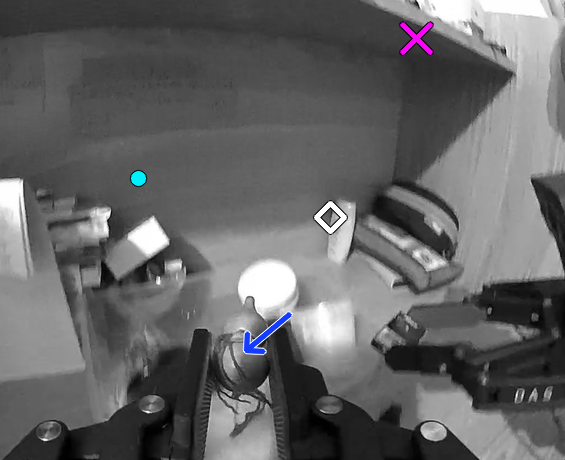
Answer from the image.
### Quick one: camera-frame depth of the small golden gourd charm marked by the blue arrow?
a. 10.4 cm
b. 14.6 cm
a

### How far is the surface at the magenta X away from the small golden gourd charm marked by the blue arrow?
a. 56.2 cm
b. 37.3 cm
b

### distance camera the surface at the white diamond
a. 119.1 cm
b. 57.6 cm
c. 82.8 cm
b

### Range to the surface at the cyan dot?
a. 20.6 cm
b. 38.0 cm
b

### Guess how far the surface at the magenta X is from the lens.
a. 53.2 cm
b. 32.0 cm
b

